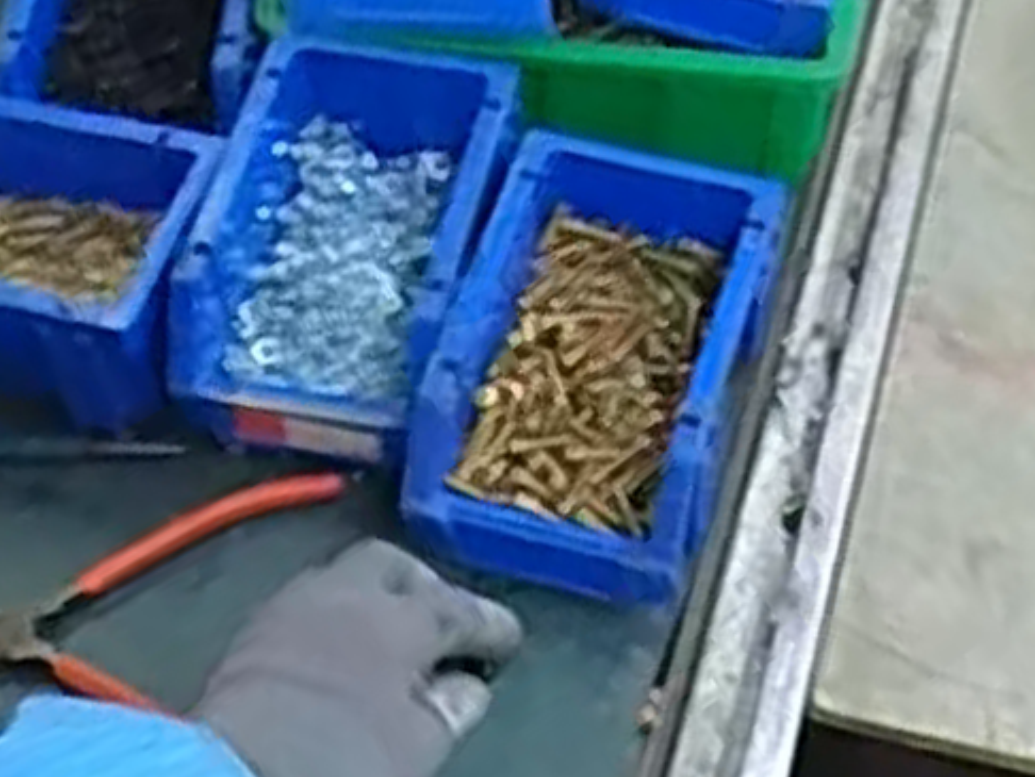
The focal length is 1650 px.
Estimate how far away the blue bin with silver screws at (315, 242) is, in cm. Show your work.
Endpoints: (404, 51), (253, 450)
Actual span ~ 16.7 cm
Span in the image = sqrt((404 - 253)**2 + (450 - 51)**2) = 427 px
Distance = focal length * actual span / span in the image = 1650 * 16.7 / 427 = 64.5 cm
